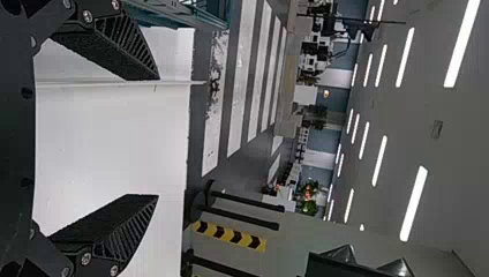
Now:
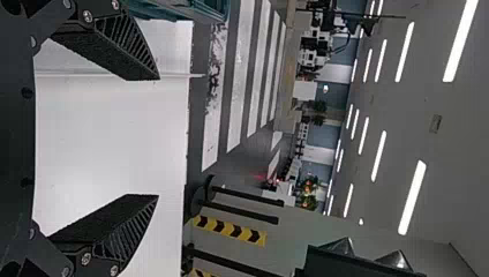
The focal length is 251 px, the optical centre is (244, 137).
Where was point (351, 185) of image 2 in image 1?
[351, 190]
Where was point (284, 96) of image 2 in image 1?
[284, 100]
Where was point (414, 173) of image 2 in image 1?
[415, 179]
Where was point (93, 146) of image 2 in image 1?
[91, 156]
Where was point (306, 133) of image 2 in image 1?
[306, 137]
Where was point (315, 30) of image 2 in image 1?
[315, 35]
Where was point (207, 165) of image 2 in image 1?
[207, 170]
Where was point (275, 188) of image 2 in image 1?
[275, 193]
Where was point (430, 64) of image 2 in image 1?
[431, 69]
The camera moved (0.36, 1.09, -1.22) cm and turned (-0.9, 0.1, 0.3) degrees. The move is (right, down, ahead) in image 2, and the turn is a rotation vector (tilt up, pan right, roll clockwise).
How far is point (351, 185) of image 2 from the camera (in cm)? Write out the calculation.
Same point in image 1: (351, 190)
Lens distortion: small
Corrected for the turn = (351, 190) rotated by (0.9, -0.1, -0.3) degrees = (350, 185)
Parallax in x = 350 − 351 = -1 px, too small to triangulate
Estimated depth ≈ 857.2 cm
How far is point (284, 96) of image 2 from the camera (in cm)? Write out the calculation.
Same point in image 1: (284, 100)
Lens distortion: small
Corrected for the turn = (284, 100) rotated by (0.9, -0.1, -0.3) degrees = (283, 96)
Parallax in x = 283 − 284 = -1 px, too small to triangulate
Estimated depth ≈ 688.4 cm
